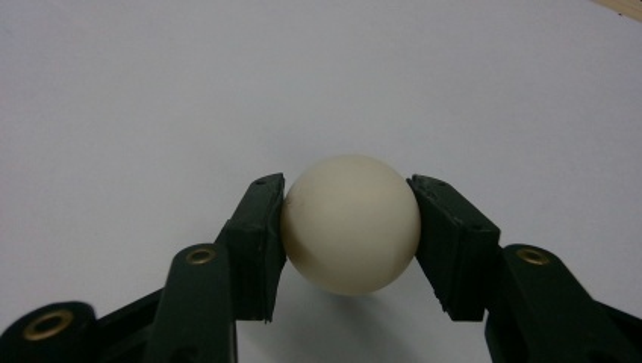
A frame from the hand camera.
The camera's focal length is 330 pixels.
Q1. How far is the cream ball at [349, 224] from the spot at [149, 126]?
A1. The distance is about 13.2 cm.

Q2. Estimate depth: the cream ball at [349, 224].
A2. Its depth is about 7.7 cm.

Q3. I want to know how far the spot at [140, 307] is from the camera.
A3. Estimated at 6.5 cm.

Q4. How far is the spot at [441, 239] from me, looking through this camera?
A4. Around 7.8 cm.

